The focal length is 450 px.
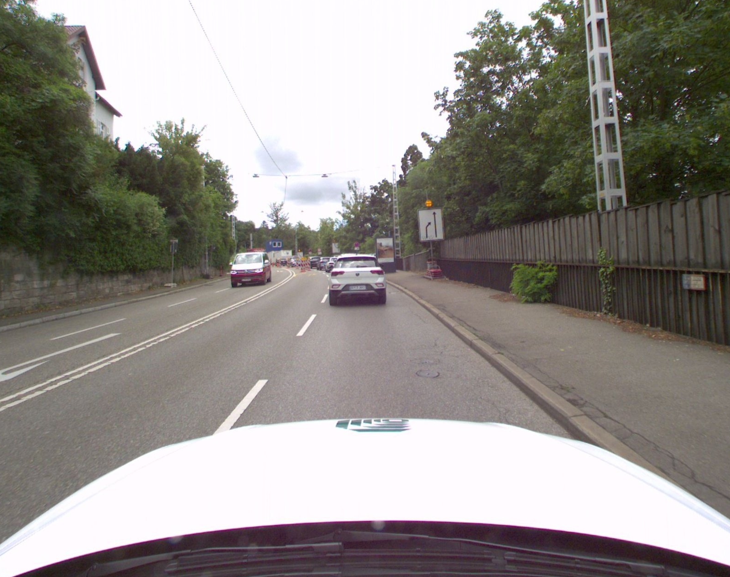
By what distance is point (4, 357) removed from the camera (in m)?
7.87

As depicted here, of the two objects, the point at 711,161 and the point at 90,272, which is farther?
the point at 90,272

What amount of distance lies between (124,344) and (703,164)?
442 inches

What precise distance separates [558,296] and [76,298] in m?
17.9

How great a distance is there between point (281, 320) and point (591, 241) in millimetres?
6902

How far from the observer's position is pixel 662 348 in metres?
5.57

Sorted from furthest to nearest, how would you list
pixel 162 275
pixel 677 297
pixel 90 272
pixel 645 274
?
pixel 162 275 > pixel 90 272 > pixel 645 274 > pixel 677 297

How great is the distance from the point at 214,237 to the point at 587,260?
35810 millimetres

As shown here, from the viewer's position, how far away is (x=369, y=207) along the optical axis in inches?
2665

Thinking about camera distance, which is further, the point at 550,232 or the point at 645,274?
the point at 550,232

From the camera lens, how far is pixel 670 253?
6.51m

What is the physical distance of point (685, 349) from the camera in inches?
214

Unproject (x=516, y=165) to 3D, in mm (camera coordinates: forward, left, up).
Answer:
(17086, -5949, 4794)

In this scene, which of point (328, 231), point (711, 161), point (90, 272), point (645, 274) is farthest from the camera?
point (328, 231)

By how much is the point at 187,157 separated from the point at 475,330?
29.4 metres

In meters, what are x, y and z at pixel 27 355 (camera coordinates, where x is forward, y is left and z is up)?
(7.89, 5.85, -1.11)

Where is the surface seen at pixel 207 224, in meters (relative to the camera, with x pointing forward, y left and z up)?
(35.30, 12.48, 5.10)

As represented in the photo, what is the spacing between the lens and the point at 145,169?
26450 mm

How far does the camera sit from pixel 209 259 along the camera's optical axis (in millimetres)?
40089

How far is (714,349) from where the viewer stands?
528 centimetres

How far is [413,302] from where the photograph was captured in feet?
45.5

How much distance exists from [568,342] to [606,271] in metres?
2.57

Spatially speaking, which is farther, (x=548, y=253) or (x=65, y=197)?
(x=65, y=197)
